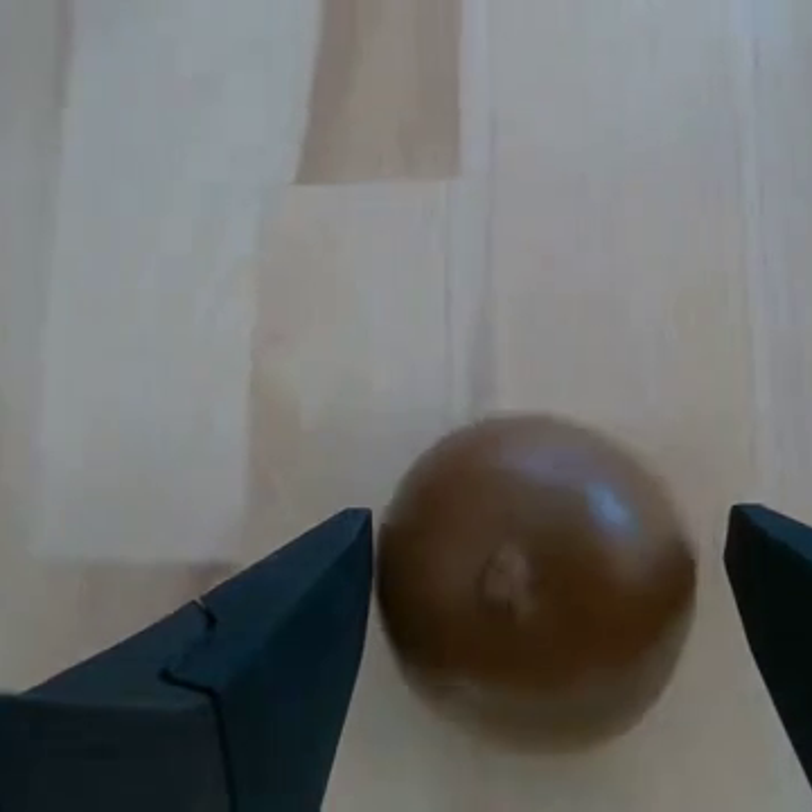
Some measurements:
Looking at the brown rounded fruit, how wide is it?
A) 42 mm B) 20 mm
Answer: A) 42 mm
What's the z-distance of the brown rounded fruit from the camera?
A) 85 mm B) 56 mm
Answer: A) 85 mm
